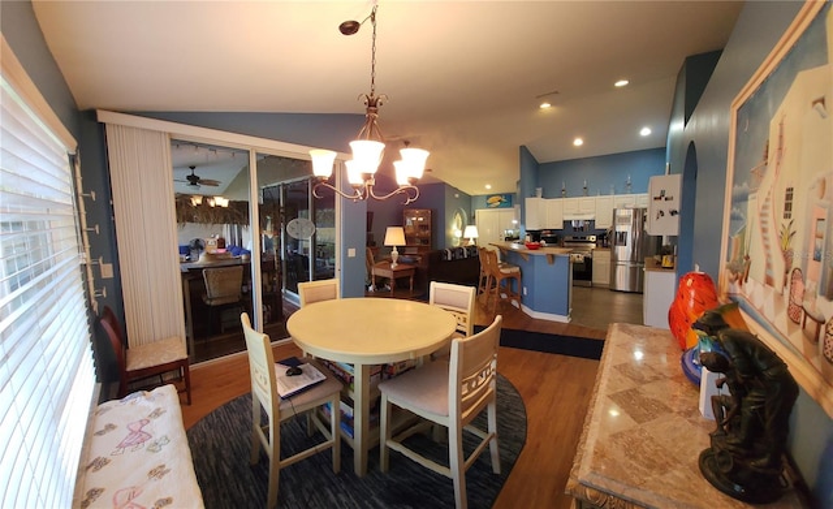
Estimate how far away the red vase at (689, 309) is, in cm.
139.9
